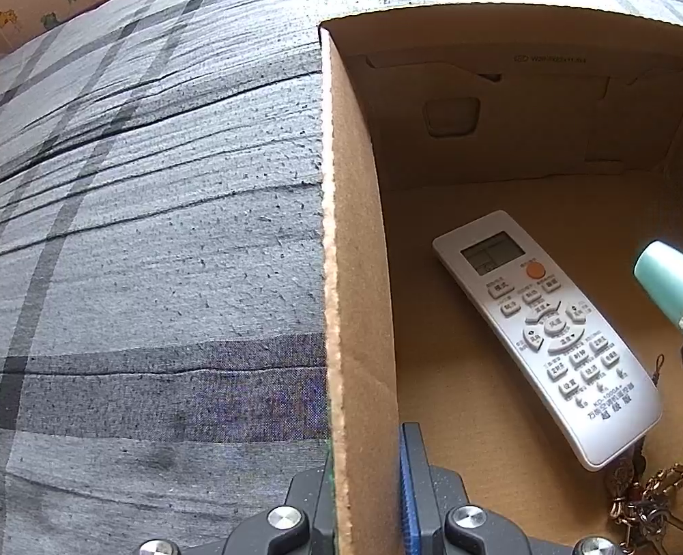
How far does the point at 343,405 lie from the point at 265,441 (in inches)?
4.78

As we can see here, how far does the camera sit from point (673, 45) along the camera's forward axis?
146mm

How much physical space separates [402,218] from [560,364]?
120 mm

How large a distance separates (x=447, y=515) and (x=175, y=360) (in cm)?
17.8

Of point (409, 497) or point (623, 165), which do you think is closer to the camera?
point (409, 497)

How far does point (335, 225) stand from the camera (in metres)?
0.10

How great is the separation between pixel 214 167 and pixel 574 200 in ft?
0.80

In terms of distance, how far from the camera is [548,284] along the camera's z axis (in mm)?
176

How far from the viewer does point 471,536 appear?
67mm

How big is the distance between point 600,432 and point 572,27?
0.606 ft

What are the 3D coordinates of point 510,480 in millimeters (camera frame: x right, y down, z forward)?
(71, 85, 152)

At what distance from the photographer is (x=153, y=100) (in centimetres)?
38.4

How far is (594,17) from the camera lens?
148 millimetres

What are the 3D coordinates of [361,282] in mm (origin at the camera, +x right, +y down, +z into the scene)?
(5, 1, 107)

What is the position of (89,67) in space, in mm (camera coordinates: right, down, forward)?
(-381, -327, 494)

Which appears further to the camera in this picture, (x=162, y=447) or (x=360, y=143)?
(x=162, y=447)

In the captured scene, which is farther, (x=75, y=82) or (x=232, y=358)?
(x=75, y=82)

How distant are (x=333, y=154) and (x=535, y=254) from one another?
4.90 inches

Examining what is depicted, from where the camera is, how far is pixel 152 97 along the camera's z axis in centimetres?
38.9

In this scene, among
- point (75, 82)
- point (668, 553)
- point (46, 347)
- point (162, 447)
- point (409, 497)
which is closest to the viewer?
point (409, 497)

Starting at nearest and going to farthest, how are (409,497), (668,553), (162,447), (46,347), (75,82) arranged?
(409,497) → (668,553) → (162,447) → (46,347) → (75,82)

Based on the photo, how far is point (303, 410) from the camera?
185mm

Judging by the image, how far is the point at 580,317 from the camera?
0.16m
